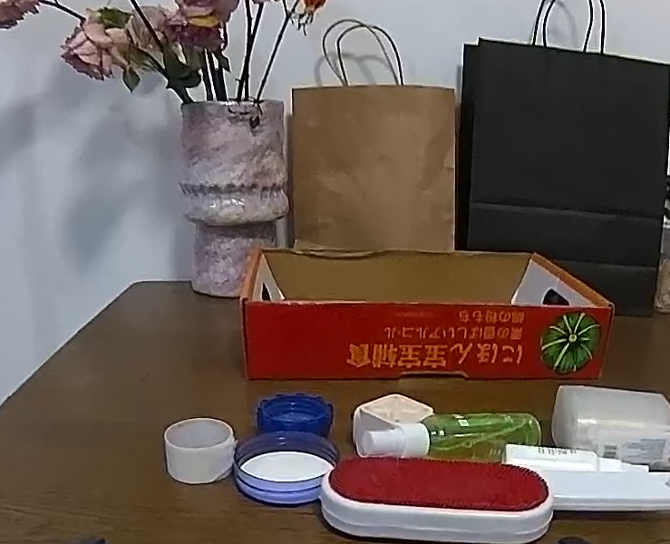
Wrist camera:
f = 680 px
How far is the green spray bottle at (x=455, y=433) from the white cup-shaped cap at (x=200, y=447)?
=> Just about 165 millimetres.
Estimate the camera's range to the green spray bottle at (x=455, y=433).
=> Maybe 405 millimetres.
Which is further off, the spot at pixel (x=536, y=515) or the red cardboard box at (x=428, y=338)?
=> That's the red cardboard box at (x=428, y=338).
what is distance of the white cup-shaped cap at (x=200, y=447) to the camera
=> 426 millimetres, roughly.
How much is the distance from the spot at pixel (x=238, y=262) to the red cardboard box at (x=428, y=338)?
=> roughly 323 millimetres
Say whether the brown paper bag at (x=373, y=166) sits closer to the lens than the red-and-white lint brush at (x=436, y=512) does.
=> Nope.
